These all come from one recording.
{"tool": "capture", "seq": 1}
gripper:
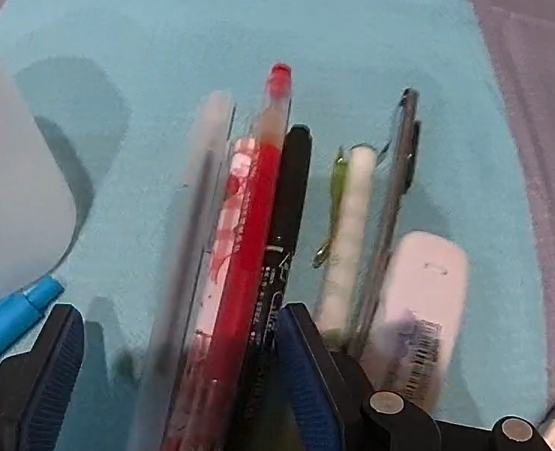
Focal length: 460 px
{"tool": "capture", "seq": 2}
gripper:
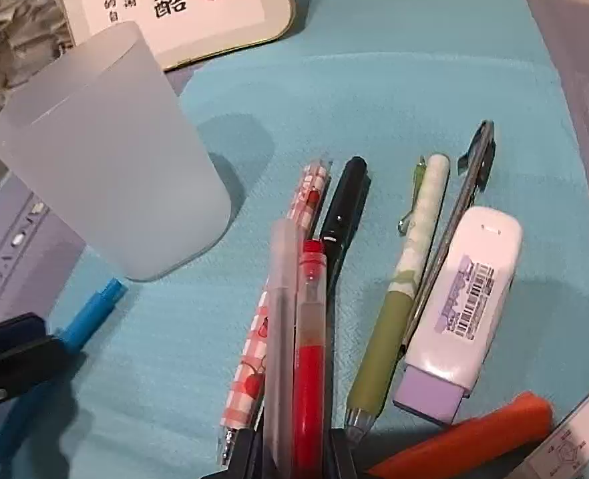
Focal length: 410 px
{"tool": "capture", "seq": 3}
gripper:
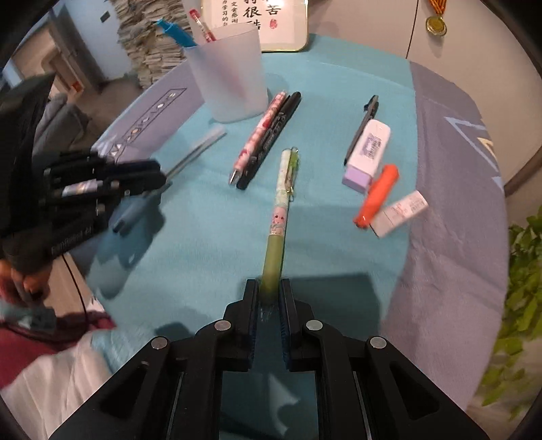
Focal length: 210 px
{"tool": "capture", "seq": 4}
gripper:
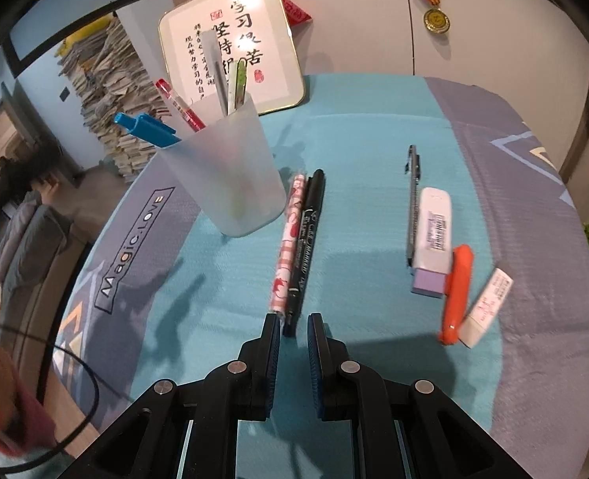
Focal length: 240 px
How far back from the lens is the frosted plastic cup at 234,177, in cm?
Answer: Around 14.7 centimeters
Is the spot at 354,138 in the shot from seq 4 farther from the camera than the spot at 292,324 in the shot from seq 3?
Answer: Yes
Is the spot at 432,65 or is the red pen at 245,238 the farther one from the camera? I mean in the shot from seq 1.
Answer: The spot at 432,65
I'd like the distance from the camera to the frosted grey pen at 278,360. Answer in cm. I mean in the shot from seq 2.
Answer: Around 12.8 centimeters
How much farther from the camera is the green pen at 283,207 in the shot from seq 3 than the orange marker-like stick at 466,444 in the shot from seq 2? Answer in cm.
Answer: 4.6 centimeters
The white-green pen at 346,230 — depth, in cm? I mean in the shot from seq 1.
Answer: Around 14.1 centimeters
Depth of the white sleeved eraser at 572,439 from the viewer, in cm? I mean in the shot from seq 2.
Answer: Around 9.1 centimeters
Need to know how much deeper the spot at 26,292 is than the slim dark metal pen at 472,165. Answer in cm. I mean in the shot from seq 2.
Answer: Around 3.7 centimeters
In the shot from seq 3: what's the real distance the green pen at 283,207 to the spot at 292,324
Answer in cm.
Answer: Around 8.6 centimeters
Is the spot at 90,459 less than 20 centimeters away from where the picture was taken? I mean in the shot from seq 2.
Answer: Yes
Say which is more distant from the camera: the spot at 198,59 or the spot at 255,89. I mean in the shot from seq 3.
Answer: The spot at 255,89
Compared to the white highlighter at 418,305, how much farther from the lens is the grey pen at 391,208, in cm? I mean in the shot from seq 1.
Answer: Around 2.8 centimeters
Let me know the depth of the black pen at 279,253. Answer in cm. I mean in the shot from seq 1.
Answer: Around 13.3 centimeters
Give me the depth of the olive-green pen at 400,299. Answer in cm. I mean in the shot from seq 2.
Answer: Around 13.6 centimeters
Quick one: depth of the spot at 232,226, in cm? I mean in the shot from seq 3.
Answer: Around 15.1 centimeters
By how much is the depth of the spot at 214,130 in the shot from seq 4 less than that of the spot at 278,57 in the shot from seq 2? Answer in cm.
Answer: 16.3 centimeters
